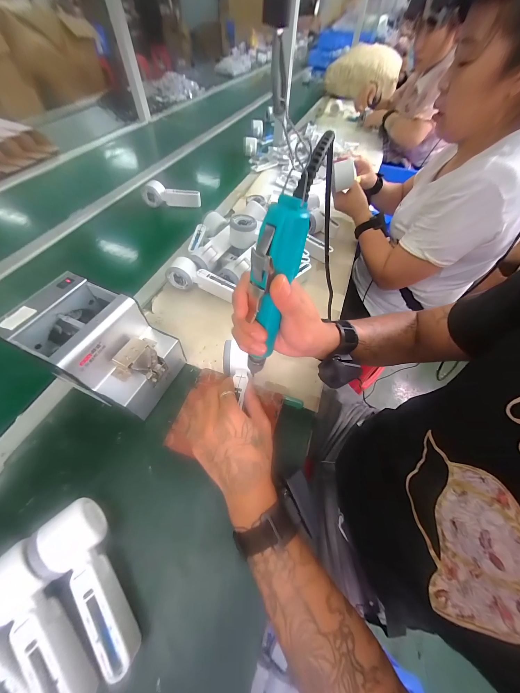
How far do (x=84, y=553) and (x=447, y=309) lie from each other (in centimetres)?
53.7

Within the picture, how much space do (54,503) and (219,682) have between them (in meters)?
0.285

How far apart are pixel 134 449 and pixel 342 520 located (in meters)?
0.388

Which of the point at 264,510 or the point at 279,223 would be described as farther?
the point at 264,510

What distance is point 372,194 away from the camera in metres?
0.719

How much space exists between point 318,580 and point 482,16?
839mm

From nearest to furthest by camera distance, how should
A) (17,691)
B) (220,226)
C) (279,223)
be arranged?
1. (279,223)
2. (17,691)
3. (220,226)

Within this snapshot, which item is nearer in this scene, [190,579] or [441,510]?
[441,510]

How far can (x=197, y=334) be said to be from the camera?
47.3 centimetres

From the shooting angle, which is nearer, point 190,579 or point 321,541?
point 190,579

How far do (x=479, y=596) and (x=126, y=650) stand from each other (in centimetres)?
32.7

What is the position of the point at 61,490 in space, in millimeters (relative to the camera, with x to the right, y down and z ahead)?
(-277, 200, 321)

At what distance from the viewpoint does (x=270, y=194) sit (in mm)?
785

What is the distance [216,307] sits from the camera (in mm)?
517

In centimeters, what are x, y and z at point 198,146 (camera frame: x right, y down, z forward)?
(-30.9, -101.4, 117.1)

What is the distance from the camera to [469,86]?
16.30 inches

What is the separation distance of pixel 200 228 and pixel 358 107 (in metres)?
1.287

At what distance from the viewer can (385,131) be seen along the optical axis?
1157 millimetres

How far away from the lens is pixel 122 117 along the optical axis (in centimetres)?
121.9

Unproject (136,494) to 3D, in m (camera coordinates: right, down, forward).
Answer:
(-0.174, 0.208, 0.326)

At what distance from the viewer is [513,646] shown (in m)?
0.158

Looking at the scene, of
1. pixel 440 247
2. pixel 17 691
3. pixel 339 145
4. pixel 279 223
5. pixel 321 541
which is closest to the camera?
pixel 279 223

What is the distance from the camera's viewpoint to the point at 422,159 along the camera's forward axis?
117.5cm
